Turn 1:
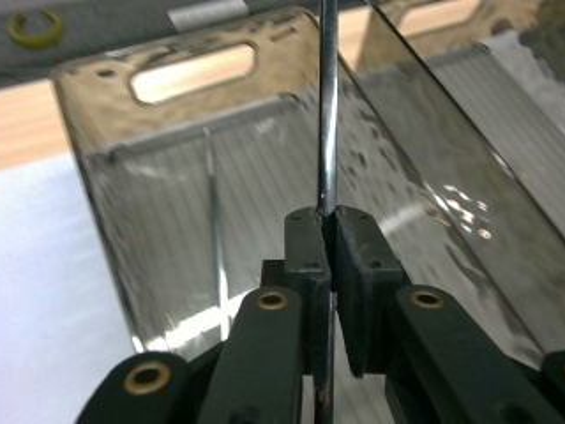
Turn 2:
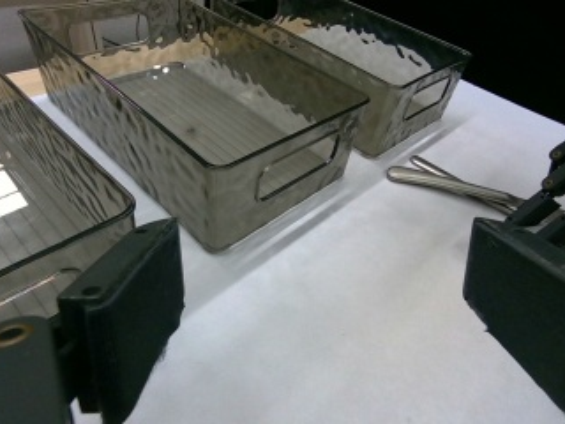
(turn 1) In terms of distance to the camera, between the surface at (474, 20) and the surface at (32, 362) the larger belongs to the surface at (474, 20).
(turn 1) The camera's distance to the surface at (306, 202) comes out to 10.5 inches.
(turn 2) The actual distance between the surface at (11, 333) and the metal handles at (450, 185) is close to 13.6 inches.
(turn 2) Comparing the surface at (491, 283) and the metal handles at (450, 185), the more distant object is the metal handles at (450, 185).
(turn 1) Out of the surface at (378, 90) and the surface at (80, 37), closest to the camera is the surface at (378, 90).
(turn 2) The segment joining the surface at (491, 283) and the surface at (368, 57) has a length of 18.2 inches.
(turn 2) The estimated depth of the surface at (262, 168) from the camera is 9.4 inches.
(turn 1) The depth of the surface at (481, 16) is 12.7 inches.
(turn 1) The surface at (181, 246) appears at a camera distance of 9.7 inches.
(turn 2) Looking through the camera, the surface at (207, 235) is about 9.9 inches away.
